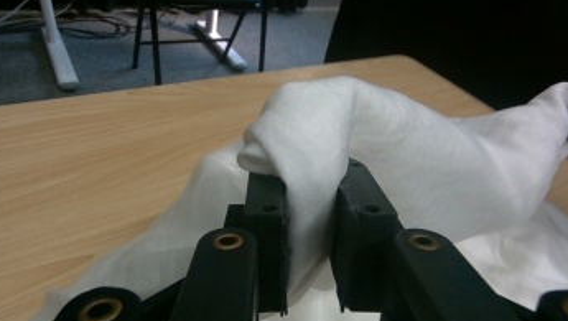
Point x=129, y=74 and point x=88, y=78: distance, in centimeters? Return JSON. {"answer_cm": 16.4}
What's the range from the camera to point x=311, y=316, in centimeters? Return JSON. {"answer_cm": 22.5}
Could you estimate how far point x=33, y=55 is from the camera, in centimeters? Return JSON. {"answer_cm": 153.2}
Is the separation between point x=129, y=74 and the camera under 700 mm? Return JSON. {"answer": false}
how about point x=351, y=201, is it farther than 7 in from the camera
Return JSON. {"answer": false}
